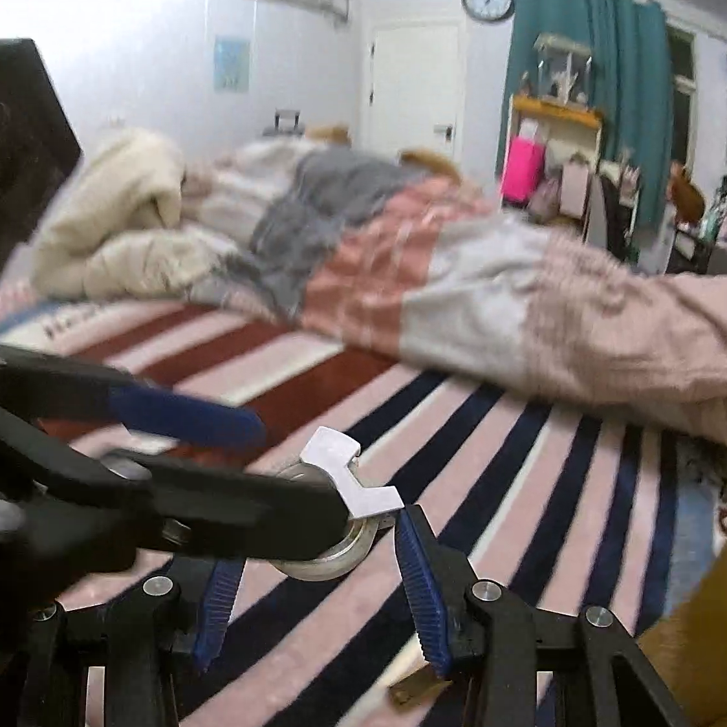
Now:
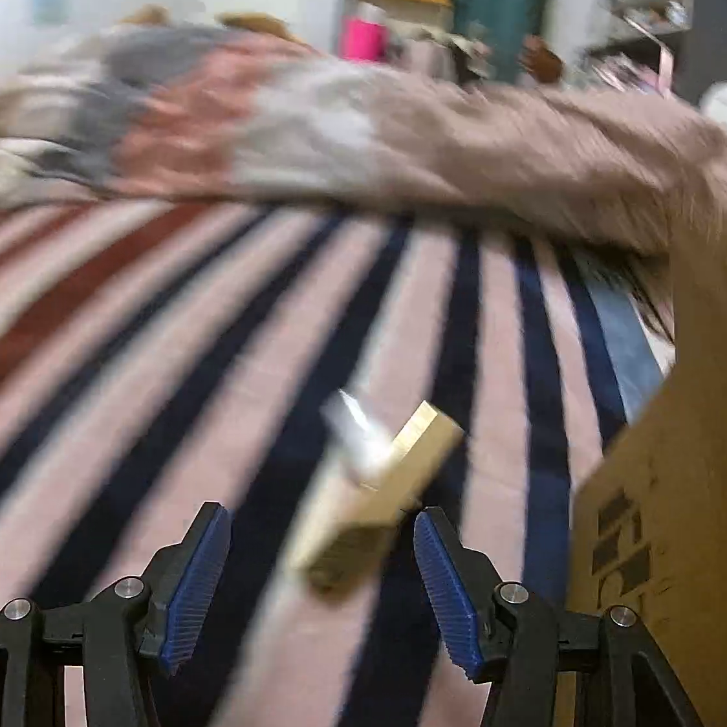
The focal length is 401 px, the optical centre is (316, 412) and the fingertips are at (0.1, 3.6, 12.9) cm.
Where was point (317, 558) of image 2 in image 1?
[403, 681]
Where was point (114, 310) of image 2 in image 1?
[292, 452]
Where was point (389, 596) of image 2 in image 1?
[437, 715]
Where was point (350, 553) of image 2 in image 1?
[425, 683]
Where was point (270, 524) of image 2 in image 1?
[382, 654]
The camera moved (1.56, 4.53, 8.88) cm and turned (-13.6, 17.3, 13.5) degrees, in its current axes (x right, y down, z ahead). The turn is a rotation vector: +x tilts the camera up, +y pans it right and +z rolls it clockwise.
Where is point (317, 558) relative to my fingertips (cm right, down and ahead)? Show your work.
Same point in image 1: (403, 681)
Lens distortion: too large to triangulate
Depth by eye ≈ 15.2 cm
Right of the camera ≈ 0.1 cm
Down from the camera ≈ 5.8 cm
Offset = (right, down, depth) - fingertips = (0.1, 5.8, 15.2) - (0.1, 3.6, 12.9) = (0.0, 2.2, 2.3) cm
Between the fingers? no
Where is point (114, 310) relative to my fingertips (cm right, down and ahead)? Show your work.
Same point in image 1: (292, 452)
Lens distortion: too large to triangulate
Depth by eye ≈ 25.5 cm
Right of the camera ≈ -14.5 cm
Down from the camera ≈ -7.4 cm
Offset = (right, down, depth) - fingertips = (-14.5, -7.4, 25.5) - (0.1, 3.6, 12.9) = (-14.6, -11.0, 12.6) cm
Between the fingers? no
